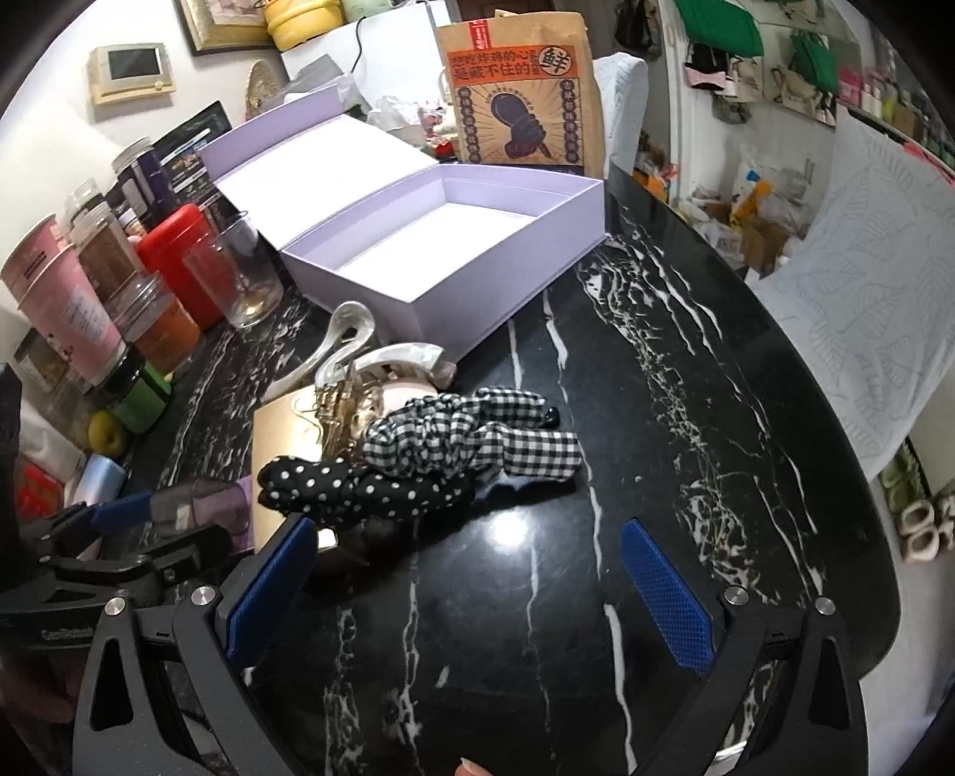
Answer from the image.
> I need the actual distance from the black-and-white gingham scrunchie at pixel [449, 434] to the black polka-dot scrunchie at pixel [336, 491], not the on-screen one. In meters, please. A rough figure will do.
Approximately 0.05m.
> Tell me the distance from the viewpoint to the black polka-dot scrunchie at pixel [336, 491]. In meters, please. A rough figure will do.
0.14m.
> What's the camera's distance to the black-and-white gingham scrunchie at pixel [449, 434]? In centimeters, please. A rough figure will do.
15cm from the camera.
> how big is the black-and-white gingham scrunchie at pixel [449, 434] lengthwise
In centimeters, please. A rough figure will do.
I make the black-and-white gingham scrunchie at pixel [449, 434] about 9cm.
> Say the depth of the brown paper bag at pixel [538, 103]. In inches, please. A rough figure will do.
Close to 11in.
